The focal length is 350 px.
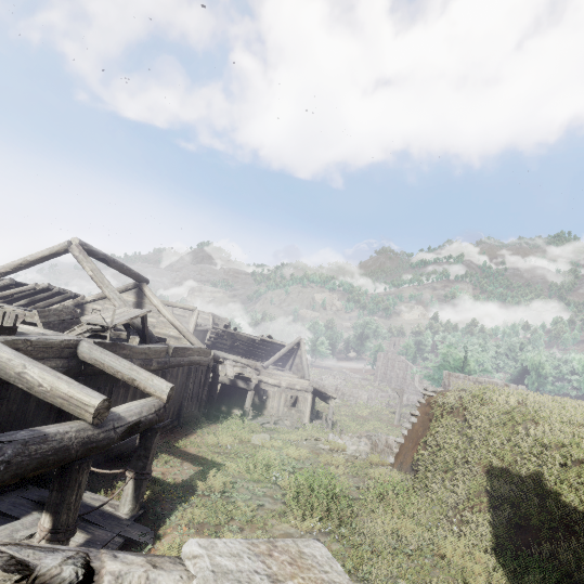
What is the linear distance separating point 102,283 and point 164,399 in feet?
24.7

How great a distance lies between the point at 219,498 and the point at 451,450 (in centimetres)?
660

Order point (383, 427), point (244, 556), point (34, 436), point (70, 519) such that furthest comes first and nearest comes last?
point (383, 427) > point (70, 519) > point (34, 436) > point (244, 556)

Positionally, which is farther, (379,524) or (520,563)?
(379,524)

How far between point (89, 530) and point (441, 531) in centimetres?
727

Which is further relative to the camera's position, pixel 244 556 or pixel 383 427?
pixel 383 427

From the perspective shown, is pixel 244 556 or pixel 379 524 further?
pixel 379 524

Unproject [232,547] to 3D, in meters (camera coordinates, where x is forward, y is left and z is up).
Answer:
(1.35, 0.24, -1.03)

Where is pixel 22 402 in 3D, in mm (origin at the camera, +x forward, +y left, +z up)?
(6724, 5148, -2158)

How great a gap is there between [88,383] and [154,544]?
4.09m

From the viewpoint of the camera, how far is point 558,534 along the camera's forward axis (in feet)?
21.6

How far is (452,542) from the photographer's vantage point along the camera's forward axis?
272 inches

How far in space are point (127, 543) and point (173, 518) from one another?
106 centimetres

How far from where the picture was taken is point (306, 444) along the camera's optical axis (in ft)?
46.8

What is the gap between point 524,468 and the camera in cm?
799

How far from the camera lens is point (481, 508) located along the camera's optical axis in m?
7.89

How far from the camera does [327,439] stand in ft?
47.8

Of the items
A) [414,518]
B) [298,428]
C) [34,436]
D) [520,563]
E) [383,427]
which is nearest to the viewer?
[34,436]

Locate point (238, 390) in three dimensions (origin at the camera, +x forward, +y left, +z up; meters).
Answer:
(24.58, 3.75, -7.19)

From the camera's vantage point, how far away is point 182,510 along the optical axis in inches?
301

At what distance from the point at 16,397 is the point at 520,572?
987 cm

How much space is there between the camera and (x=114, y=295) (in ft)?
43.0

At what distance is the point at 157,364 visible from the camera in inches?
466
